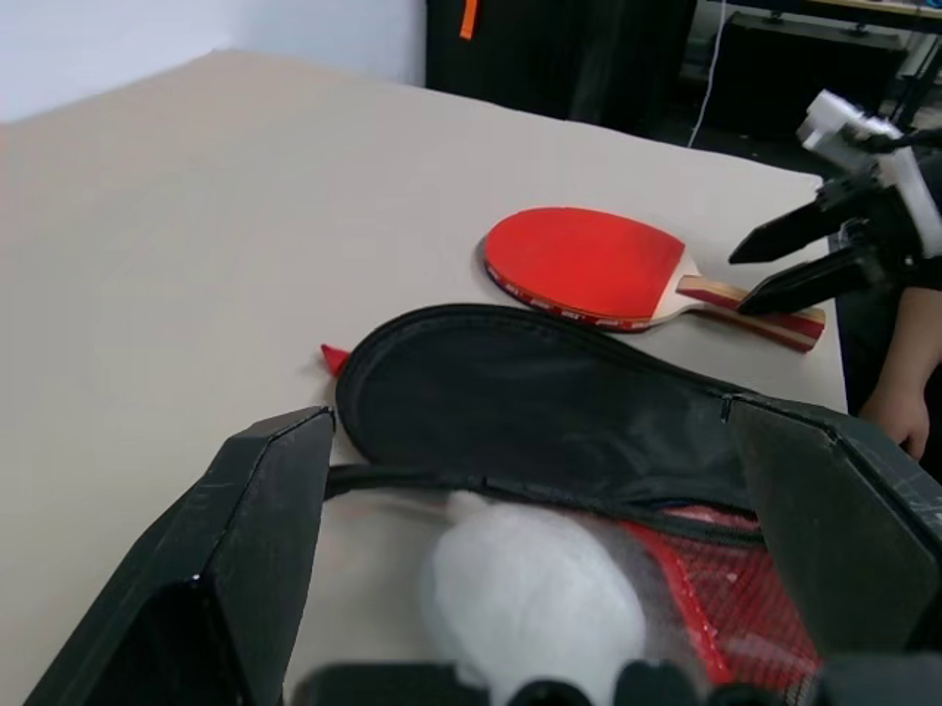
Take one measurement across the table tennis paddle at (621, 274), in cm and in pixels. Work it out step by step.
Real span ≈ 21.8 cm
Edge pixels: (484, 240), (823, 325)
Span in pixels = √((823 − 484)² + (325 − 240)²) = 349 px
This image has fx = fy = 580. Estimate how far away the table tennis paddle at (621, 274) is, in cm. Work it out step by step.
Depth = focal length × real span / span in pixels = 580 × 21.8 / 349 = 36.2 cm
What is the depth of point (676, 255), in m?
0.406
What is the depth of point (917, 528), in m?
0.062
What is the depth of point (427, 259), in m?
0.406
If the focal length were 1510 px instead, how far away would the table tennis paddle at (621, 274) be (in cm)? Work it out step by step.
Depth = focal length × real span / span in pixels = 1510 × 21.8 / 349 = 94.3 cm
